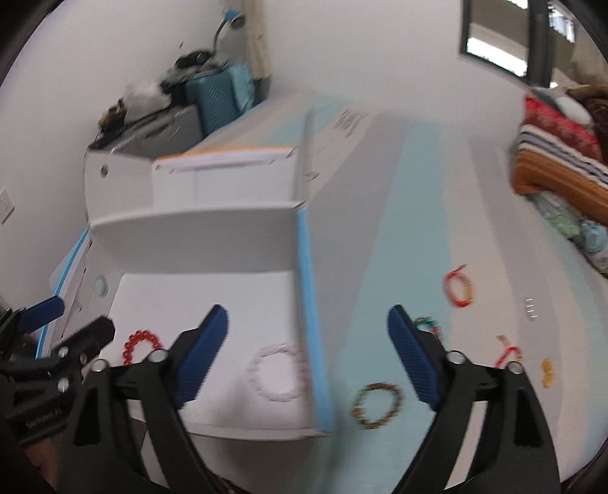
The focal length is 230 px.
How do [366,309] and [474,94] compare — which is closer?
[366,309]

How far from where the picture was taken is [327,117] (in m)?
0.89

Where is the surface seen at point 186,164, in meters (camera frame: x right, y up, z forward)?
(-0.279, 0.186, 0.448)

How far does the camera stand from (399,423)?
204 millimetres

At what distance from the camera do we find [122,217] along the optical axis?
248mm

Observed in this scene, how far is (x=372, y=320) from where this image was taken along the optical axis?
0.983 ft

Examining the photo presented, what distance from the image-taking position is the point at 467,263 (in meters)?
0.38

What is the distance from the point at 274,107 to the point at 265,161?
2.257 feet

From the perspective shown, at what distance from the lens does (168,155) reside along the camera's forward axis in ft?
2.39

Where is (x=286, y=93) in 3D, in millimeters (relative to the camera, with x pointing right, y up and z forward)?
(-133, 858, 1093)

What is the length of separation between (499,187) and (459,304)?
2.045 feet

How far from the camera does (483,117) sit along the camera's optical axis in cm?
78.5

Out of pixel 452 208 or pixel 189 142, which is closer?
pixel 452 208

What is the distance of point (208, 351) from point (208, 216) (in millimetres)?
216

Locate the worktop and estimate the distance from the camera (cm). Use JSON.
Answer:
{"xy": [398, 228], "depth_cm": 43.9}

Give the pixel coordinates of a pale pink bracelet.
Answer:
[279,372]

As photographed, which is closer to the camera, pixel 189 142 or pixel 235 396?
pixel 235 396

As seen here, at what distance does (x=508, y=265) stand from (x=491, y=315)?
0.549 ft

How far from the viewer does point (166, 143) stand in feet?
2.29
